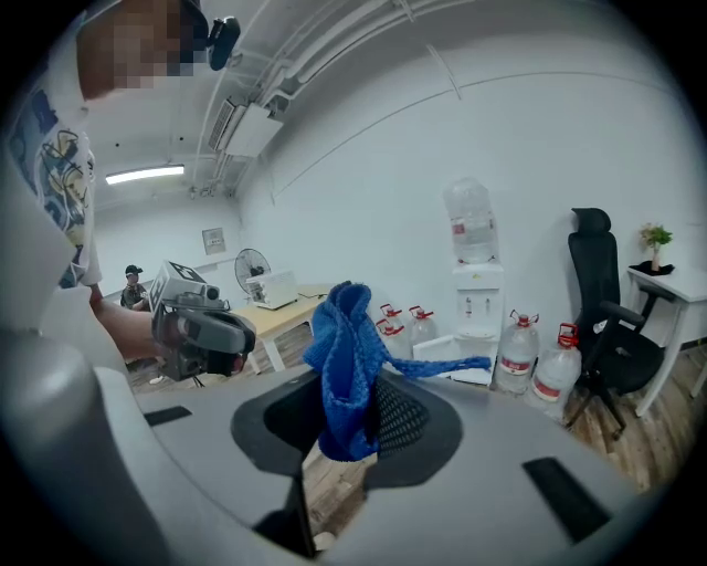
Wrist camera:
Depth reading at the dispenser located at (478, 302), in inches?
around 33.5 in

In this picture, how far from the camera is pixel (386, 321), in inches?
around 55.6 in

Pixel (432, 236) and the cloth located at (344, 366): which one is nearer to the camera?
the cloth located at (344, 366)

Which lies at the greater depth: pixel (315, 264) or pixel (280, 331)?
pixel (315, 264)

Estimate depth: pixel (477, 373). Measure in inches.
around 37.2 in

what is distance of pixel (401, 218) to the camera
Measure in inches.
around 50.0 in

